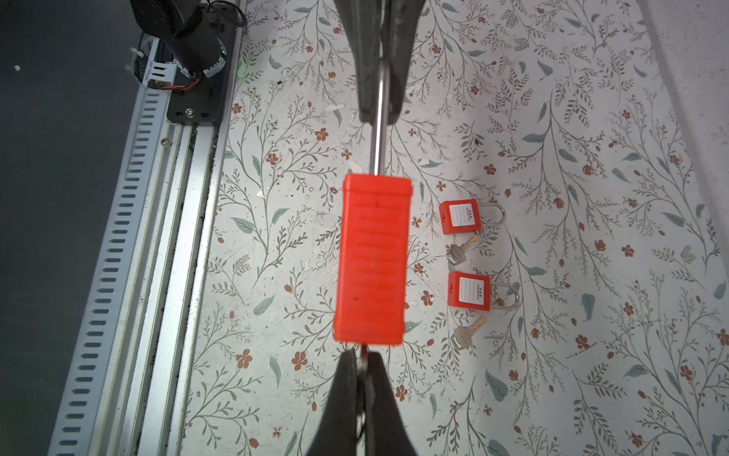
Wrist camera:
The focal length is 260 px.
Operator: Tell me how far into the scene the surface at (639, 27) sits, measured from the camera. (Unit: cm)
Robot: 45.6 cm
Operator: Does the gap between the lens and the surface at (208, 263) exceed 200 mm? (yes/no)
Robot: Yes
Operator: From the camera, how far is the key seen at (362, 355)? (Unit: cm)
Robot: 8.4 cm
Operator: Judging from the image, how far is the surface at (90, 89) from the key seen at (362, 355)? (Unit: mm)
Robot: 529 mm
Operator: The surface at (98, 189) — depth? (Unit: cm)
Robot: 33.2 cm
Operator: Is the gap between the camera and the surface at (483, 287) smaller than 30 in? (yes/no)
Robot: Yes
